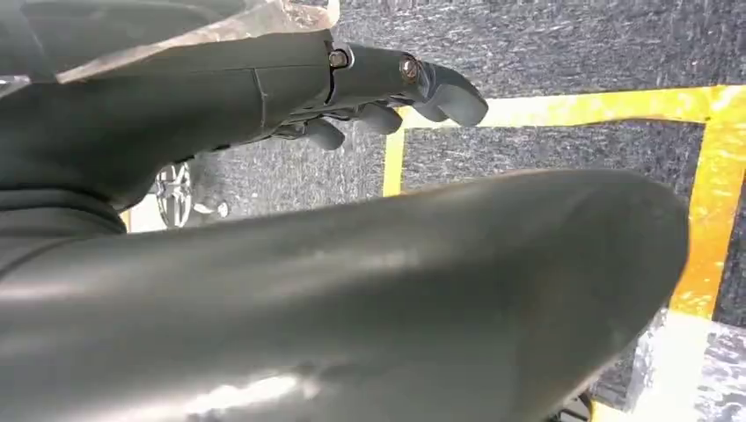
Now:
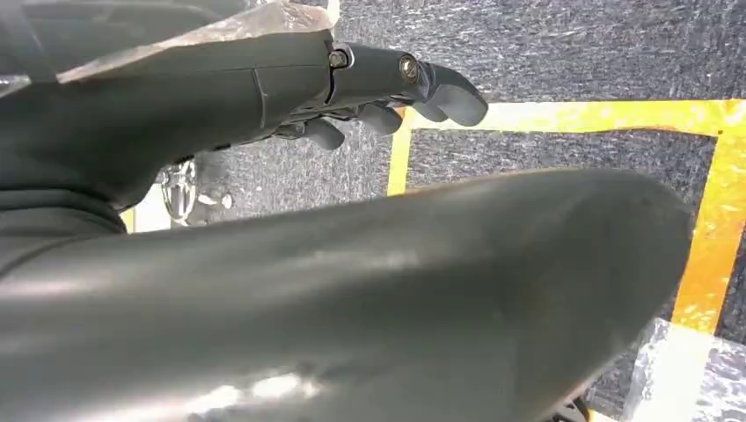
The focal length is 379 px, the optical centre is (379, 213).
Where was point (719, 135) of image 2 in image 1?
[706, 122]
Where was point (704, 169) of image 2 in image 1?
[694, 155]
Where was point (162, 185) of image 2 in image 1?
[157, 196]
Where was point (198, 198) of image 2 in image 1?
[194, 207]
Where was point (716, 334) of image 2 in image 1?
[714, 318]
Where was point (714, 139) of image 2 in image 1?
[702, 126]
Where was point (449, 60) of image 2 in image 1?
[439, 59]
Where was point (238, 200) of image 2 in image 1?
[234, 208]
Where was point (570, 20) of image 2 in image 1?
[556, 15]
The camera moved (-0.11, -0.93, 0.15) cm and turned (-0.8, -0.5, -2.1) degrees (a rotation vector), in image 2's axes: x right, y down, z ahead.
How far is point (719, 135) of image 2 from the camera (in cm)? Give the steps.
In image 1: (706, 122)
Lens distortion: small
With the camera's turn undone = (706, 122) rotated by (0.8, 0.5, 2.1) degrees = (716, 128)
Parallax in y = 128 - 135 = -7 px, too small to triangulate
Depth by eye ≈ 41.4 cm
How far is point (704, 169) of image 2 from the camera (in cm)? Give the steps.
In image 1: (694, 155)
Lens distortion: small
With the camera's turn undone = (694, 155) rotated by (0.8, 0.5, 2.1) degrees = (702, 161)
Parallax in y = 161 - 169 = -8 px, too small to triangulate
Depth by eye ≈ 42.4 cm
